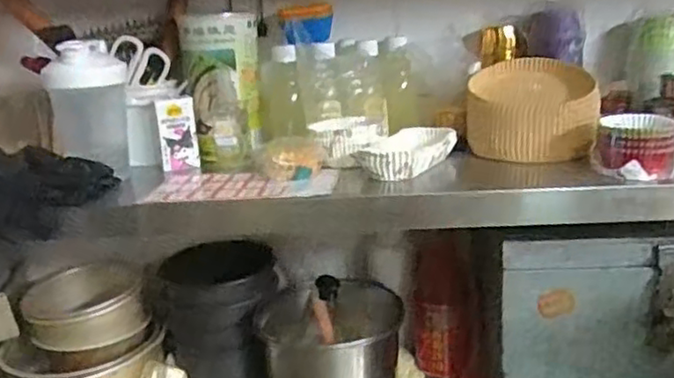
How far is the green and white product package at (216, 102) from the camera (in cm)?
87.1
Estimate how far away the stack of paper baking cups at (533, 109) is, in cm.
79.5
